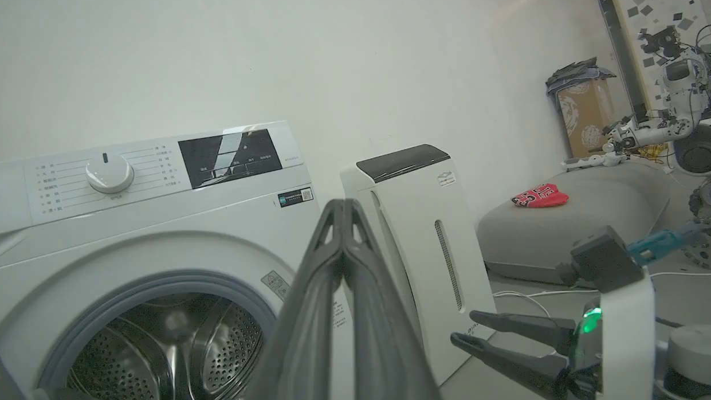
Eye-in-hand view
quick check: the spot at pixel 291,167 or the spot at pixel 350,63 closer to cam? The spot at pixel 291,167 is the nearer one.
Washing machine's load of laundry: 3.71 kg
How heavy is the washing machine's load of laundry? The washing machine's load of laundry is 3.71 kg.
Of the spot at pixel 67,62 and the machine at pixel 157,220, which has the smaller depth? Going with the machine at pixel 157,220.
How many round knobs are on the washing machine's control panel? There is one round knob on the control panel.
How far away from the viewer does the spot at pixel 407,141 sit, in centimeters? I'd say 126.9 centimeters.
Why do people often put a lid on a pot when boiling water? A lid traps heat and steam, so the water boils faster and uses less energy.
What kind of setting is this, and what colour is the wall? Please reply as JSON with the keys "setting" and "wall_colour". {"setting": "indoor room", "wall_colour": "white"}
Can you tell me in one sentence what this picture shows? A gripper points toward a white front-loading washing machine and a tall white appliance with a dark top, with another robotic gripper at the right and a grey couch-like piece in the background.
